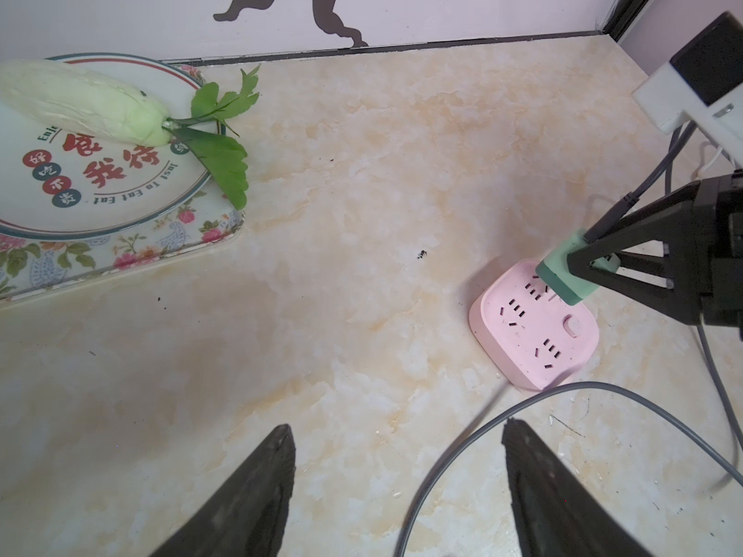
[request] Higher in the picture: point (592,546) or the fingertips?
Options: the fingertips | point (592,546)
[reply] the fingertips
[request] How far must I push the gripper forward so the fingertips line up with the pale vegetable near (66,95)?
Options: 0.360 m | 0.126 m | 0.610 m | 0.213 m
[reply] 0.213 m
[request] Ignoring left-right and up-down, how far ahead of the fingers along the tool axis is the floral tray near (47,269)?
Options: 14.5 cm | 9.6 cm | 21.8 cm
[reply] 14.5 cm
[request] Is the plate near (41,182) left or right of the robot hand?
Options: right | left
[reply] left
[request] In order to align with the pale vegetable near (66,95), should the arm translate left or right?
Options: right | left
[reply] left
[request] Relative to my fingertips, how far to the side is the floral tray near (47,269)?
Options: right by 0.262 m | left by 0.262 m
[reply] left by 0.262 m
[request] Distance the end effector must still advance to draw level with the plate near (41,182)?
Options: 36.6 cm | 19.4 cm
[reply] 19.4 cm
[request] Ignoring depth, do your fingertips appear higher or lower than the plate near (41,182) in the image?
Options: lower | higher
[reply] lower
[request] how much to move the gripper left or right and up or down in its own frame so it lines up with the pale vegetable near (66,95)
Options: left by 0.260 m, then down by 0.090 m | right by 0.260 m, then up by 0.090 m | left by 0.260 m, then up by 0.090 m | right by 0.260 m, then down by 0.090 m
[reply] left by 0.260 m, then up by 0.090 m
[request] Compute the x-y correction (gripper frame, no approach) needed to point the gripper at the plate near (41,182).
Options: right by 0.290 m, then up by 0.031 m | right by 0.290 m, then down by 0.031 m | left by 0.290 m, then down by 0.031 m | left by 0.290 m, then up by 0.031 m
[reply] left by 0.290 m, then up by 0.031 m
